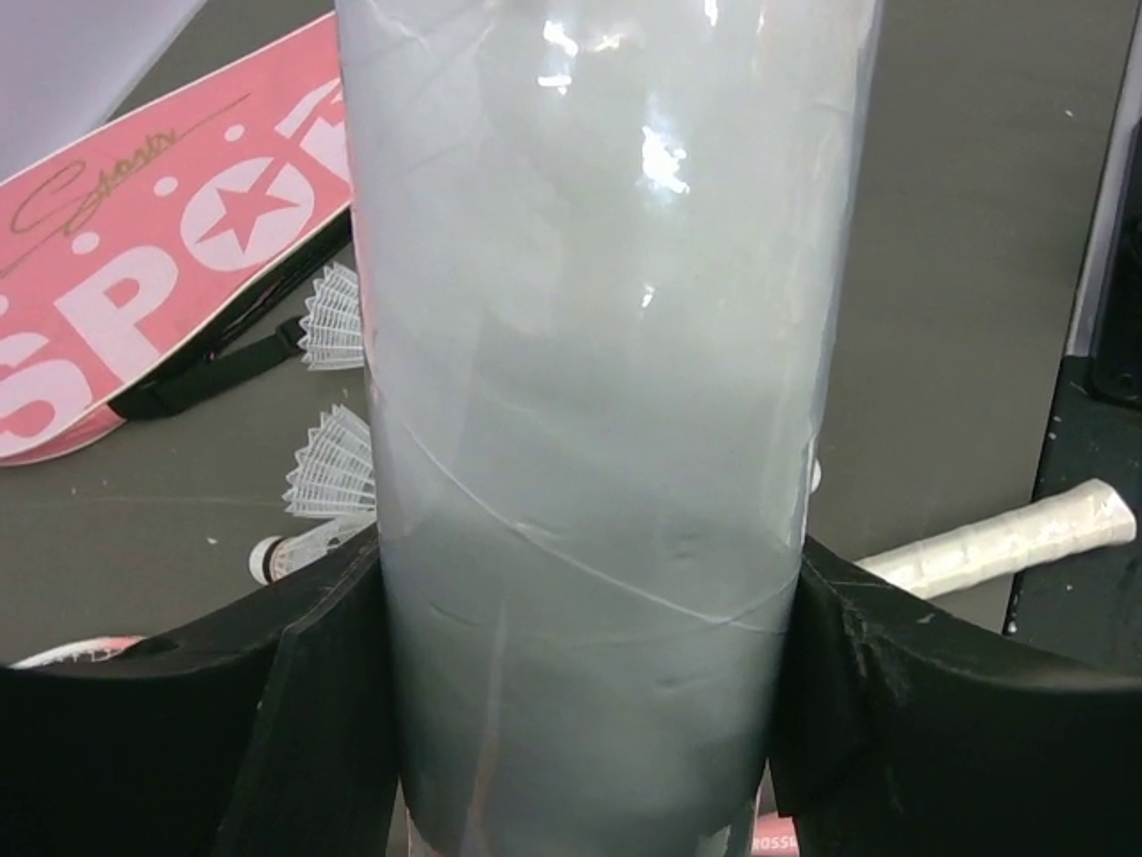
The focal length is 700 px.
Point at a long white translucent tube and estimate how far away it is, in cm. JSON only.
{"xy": [604, 186], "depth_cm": 7.0}
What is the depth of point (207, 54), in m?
0.581
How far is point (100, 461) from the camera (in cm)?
42.9
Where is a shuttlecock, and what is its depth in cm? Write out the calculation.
Location: (331, 343)
Opposite edges: (325, 267), (333, 369)
Size in the image = sqrt((333 - 325)**2 + (369 - 267)**2) = 102 px
Physical size ~ 5.8 cm
Distance from the camera = focal length * physical size / size in the image = 700 * 5.8 / 102 = 39.8 cm
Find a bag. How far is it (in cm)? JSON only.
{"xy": [152, 240], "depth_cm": 47.6}
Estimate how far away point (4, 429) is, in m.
0.420
